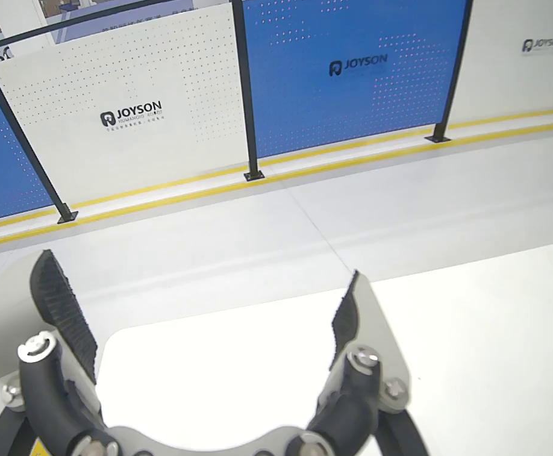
<question>Which is nearest the camera out of the spot at [134, 106] and the spot at [201, 397]? Reply in plain English.</question>
<answer>I'd say the spot at [201, 397].</answer>
<question>How much distance separates the camera from the spot at [74, 81]? Round it. Reply in plain English.</question>
<answer>The depth is 1.5 m.</answer>
<question>For this image, determine the depth of the spot at [50, 217]. Round it. Reply in plain English.</question>
<answer>1.9 m.</answer>
<question>If I'm looking through this camera, how far away is the spot at [168, 366]? Round it. Reply in plain English.</question>
<answer>About 0.4 m from the camera.</answer>
<question>Camera-to-spot at [443, 121] range? Round it. Reply in plain English.</question>
<answer>Around 2.5 m.</answer>
<question>From this vantage point, how far off is the spot at [144, 0]? Round it. Reply in plain English.</question>
<answer>The depth is 1.5 m.</answer>
